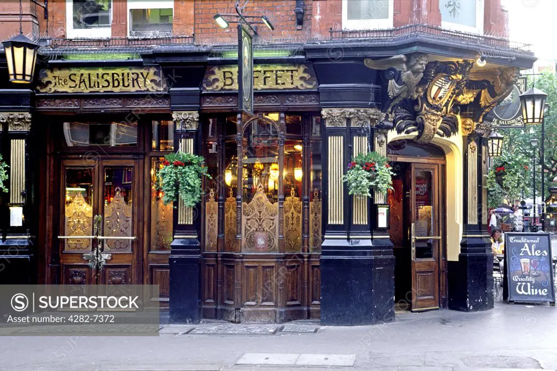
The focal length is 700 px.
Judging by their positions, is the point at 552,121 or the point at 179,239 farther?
the point at 552,121

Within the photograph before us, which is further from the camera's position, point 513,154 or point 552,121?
point 552,121

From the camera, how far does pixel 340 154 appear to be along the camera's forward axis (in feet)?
37.7

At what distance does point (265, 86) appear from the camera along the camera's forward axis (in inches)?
462

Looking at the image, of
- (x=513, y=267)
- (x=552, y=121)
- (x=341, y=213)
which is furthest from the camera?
(x=552, y=121)

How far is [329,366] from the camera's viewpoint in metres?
8.72

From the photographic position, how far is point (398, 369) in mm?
8562

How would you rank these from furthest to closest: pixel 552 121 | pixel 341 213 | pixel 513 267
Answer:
pixel 552 121, pixel 513 267, pixel 341 213

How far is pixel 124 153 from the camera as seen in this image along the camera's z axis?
1273 centimetres

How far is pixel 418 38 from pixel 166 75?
4.21 metres

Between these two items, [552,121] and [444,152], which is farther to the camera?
[552,121]

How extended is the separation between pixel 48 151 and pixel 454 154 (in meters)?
7.45

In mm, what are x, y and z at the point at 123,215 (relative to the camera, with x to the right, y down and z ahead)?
(-2798, 536, 12727)

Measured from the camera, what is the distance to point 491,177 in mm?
13430

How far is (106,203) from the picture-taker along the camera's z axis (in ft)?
42.0

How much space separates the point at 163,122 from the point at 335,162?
3283mm

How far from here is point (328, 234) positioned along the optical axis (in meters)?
11.5

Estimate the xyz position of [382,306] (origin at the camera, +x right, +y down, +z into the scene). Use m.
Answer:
(1.71, 1.98, 11.52)

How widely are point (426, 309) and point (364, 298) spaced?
212cm

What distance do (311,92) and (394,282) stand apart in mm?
3843

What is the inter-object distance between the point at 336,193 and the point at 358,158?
70 centimetres

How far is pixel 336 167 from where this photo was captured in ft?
37.8

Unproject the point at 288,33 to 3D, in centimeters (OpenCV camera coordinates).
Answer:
(17, -256, 1188)
